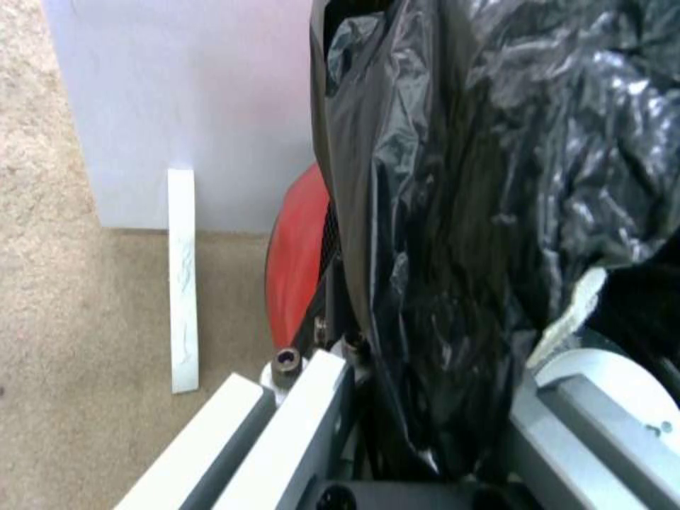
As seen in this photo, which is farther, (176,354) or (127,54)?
(176,354)

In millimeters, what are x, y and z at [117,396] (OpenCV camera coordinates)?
(-220, 105, 340)

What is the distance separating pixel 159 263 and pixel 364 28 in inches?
14.76

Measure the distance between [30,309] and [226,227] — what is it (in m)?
0.199

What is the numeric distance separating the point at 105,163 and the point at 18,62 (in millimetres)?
232

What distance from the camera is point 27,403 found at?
0.313m

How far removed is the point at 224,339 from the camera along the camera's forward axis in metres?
0.403

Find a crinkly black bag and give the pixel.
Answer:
[496,213]

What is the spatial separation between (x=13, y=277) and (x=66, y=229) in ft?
0.188

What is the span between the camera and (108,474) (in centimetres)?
31.6

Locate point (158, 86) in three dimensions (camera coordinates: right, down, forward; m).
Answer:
(-0.148, -0.104, 0.280)

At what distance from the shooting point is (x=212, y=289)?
0.419 metres

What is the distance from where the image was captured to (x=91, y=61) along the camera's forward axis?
0.837 ft

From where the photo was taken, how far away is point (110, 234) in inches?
15.47

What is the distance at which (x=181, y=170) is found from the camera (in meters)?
0.344

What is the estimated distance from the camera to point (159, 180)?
1.144 ft

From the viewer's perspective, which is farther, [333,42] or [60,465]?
[60,465]
